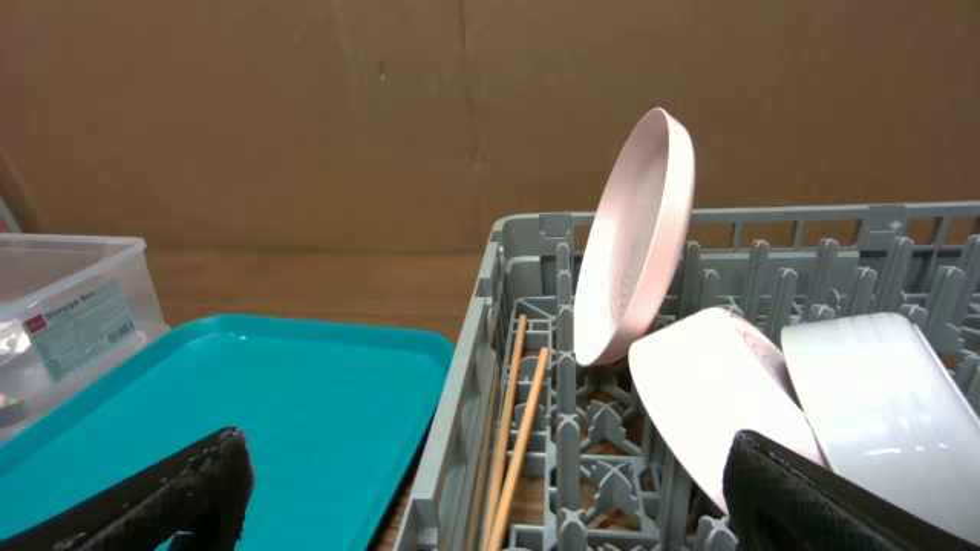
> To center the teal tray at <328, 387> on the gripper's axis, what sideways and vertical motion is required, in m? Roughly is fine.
left: 0.13 meters, then down: 0.19 meters
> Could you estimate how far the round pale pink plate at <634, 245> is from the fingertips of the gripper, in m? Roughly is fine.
0.30 meters
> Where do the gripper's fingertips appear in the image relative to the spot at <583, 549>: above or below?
above
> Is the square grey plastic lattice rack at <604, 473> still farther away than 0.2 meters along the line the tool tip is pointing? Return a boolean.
false
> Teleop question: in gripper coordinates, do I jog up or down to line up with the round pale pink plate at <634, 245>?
down
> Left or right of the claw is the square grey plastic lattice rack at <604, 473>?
right
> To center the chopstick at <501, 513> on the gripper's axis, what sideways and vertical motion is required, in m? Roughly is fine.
right: 0.01 meters, then down: 0.16 meters
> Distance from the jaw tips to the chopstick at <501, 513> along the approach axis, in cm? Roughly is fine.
12 centimeters
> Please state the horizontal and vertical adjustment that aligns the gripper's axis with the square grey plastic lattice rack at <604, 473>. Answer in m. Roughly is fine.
right: 0.07 meters, then down: 0.15 meters
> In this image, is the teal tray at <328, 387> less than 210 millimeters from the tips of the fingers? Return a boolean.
false
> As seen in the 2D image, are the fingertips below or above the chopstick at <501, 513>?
above
